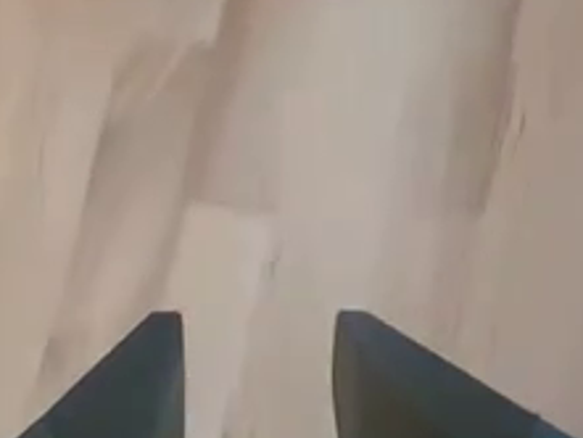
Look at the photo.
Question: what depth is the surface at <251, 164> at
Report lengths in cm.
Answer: 40.4

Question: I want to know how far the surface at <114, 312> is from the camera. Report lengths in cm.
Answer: 39.7

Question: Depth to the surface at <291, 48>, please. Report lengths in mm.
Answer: 413

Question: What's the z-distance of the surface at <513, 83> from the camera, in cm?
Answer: 40.1

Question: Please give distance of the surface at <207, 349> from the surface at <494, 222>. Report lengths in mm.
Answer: 140

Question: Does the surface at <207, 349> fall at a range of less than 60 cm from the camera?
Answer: yes

